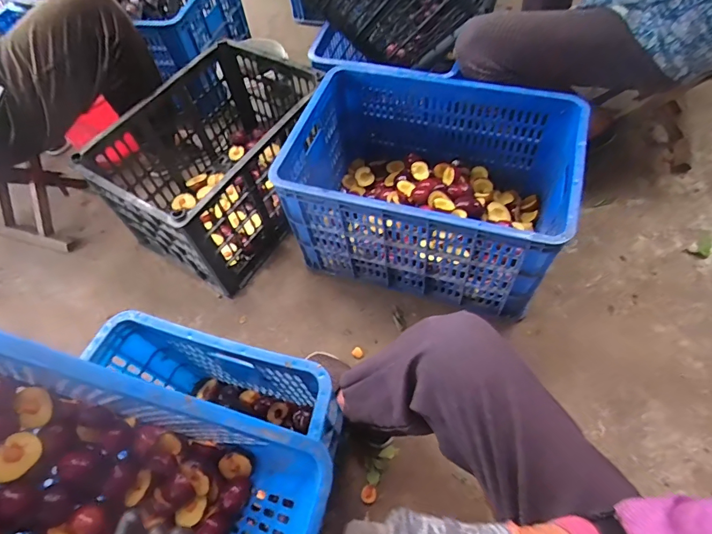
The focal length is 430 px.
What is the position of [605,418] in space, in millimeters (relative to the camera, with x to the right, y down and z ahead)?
(476, 289, 807)

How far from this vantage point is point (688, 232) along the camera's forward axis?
985 millimetres

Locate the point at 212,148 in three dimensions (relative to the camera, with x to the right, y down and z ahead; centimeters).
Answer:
(-39.8, -33.0, 119.5)

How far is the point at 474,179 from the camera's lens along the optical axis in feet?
3.326

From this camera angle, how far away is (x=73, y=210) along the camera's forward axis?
117.7 centimetres

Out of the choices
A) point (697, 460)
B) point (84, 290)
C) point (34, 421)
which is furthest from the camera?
point (84, 290)

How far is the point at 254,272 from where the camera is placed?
108.9cm

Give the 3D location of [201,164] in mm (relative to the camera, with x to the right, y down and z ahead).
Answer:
(-423, -280, 1182)

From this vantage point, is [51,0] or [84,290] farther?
[84,290]

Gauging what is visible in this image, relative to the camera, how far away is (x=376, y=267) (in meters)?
0.945

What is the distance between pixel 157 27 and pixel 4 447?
40.45 inches

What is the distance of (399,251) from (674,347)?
1.930 feet

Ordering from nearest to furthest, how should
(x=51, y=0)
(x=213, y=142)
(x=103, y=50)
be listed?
(x=51, y=0), (x=103, y=50), (x=213, y=142)

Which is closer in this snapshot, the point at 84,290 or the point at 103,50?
the point at 103,50

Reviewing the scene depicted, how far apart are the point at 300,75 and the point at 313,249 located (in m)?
0.423

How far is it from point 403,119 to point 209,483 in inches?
33.05

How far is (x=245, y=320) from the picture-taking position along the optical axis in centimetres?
101.8

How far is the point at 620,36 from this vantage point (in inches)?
33.52

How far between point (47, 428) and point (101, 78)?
0.761 meters

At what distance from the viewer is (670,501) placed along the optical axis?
1.066 feet

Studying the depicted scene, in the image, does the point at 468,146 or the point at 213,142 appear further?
the point at 213,142

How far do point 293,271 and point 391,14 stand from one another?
67.3 cm

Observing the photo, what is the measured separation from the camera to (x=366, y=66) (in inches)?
37.69
